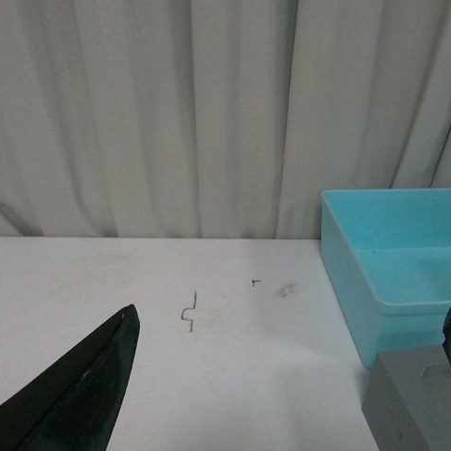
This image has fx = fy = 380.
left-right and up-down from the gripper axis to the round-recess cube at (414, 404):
right: 4.4 in and down: 6.9 in
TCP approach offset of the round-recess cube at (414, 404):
3.7 in
